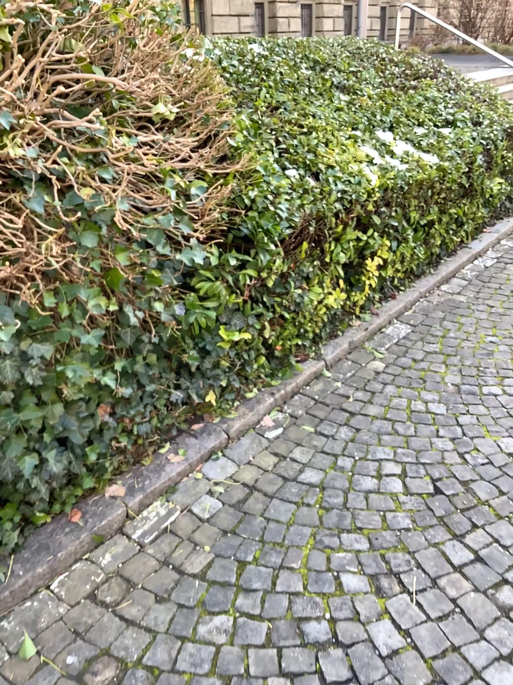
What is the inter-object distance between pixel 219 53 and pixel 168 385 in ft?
8.36

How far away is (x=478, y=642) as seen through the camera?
1621 millimetres

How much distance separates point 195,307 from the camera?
2361 millimetres

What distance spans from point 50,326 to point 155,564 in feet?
2.83

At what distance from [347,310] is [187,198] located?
1325 millimetres

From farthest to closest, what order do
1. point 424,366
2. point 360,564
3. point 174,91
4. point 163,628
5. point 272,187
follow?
point 424,366, point 272,187, point 174,91, point 360,564, point 163,628

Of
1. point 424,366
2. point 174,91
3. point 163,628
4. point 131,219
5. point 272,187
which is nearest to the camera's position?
point 163,628

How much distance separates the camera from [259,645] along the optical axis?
1638mm

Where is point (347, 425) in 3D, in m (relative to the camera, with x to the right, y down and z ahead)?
(0.41, 0.41, 2.57)

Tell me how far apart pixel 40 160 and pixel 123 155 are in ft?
1.25

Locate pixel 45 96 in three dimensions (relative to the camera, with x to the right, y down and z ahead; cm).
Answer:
(-68, -78, 186)

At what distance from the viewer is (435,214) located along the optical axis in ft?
13.1

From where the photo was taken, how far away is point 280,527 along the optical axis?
2.04 meters

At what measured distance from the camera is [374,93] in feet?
14.1

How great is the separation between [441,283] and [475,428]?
1.69 m

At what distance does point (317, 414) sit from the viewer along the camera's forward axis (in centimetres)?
264

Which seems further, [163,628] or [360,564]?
[360,564]

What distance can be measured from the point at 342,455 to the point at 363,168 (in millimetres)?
1774

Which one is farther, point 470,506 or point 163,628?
point 470,506

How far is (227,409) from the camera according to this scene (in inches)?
102

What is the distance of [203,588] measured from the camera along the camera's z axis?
1.82 m

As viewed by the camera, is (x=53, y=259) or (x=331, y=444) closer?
(x=53, y=259)

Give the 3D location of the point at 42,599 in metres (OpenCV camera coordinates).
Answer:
(-0.67, 0.83, 1.80)
